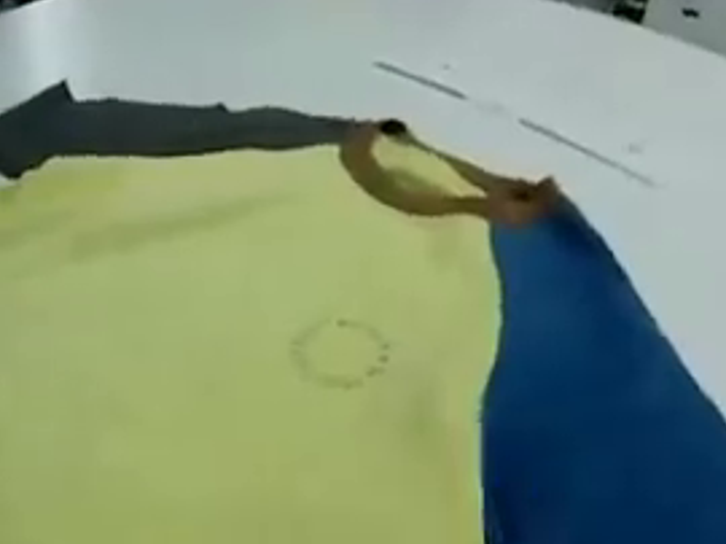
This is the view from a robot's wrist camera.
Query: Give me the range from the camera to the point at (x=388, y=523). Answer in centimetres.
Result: 13.9 cm
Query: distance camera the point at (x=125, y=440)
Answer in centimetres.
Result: 16.9 cm
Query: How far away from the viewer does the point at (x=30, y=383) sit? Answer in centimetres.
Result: 19.0 cm
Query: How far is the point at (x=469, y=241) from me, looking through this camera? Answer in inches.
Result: 9.8 in
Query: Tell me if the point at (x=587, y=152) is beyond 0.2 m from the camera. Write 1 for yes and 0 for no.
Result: 1
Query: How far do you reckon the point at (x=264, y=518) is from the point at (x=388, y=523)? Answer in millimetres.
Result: 35 mm
